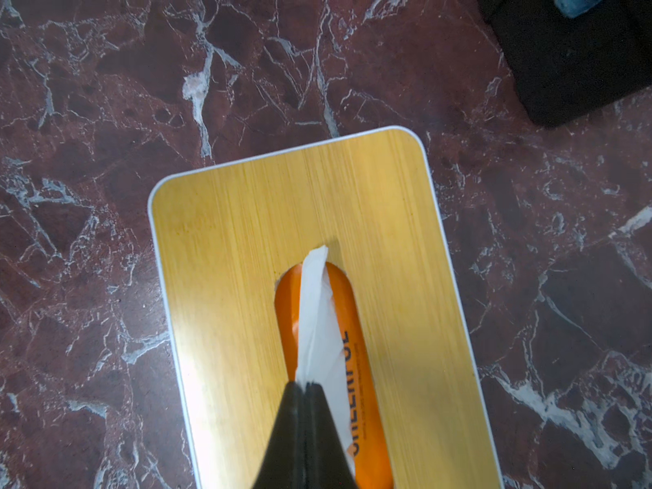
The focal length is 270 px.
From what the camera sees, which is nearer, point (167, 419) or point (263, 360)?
point (263, 360)

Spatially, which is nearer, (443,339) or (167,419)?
(443,339)

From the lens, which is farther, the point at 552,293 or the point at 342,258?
the point at 552,293

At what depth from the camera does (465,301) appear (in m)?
0.228

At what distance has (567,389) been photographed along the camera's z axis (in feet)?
0.763

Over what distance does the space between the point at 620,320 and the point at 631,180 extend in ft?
0.354

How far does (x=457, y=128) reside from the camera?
234mm

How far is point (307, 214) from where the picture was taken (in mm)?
124

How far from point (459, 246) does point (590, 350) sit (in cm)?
12.9

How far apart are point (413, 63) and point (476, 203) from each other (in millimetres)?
121

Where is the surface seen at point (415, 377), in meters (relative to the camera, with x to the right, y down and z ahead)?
(0.039, 0.055, 0.125)

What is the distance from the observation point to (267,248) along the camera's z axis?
12.2 cm

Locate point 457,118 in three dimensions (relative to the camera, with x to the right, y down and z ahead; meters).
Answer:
(0.108, -0.098, 0.235)

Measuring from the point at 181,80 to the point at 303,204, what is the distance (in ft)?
0.580

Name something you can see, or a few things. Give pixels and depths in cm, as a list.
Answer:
- tissue box [239, 220]: 12.1 cm
- tabletop [48, 126]: 20.2 cm

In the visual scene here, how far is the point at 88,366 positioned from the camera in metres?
0.197

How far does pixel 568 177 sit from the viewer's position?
0.792 ft

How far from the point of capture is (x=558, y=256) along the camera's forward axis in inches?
9.34
